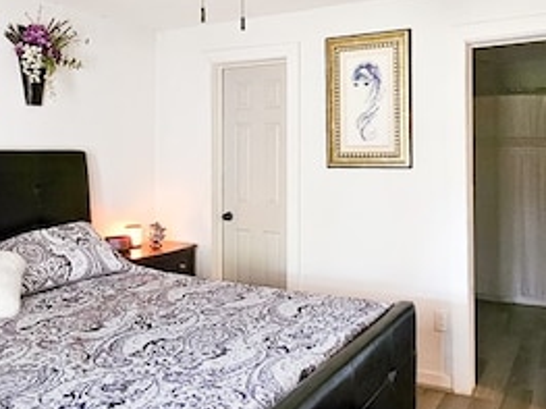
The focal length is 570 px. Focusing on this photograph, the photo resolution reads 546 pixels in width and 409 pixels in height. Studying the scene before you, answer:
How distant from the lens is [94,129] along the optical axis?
380cm

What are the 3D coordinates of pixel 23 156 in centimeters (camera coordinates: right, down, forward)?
(-141, -28, 324)

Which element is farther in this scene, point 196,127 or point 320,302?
point 196,127

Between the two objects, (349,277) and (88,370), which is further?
(349,277)

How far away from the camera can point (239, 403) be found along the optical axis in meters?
1.59

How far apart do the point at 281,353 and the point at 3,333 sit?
1.05 meters

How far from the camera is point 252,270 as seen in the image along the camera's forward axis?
4234 millimetres

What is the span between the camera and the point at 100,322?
2298 mm

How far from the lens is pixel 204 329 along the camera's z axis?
7.22 feet

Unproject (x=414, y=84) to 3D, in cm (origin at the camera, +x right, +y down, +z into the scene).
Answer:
(84, -73, 335)

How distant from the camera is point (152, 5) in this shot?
3.51 metres

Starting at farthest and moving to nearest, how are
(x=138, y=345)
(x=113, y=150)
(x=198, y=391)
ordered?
(x=113, y=150)
(x=138, y=345)
(x=198, y=391)

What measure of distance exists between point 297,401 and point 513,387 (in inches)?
89.6

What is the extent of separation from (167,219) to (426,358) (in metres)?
2.12

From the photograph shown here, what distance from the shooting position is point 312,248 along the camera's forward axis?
380cm

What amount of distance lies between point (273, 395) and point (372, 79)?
230 cm

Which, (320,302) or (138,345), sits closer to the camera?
(138,345)

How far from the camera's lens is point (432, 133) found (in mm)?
3317

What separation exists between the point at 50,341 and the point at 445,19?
2632 mm

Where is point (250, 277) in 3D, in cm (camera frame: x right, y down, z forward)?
(-17, 51, 425)

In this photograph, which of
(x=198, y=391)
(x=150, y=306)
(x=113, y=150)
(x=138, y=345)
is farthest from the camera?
(x=113, y=150)

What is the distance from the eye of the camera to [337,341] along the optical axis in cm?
209

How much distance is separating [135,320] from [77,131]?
1.80 m
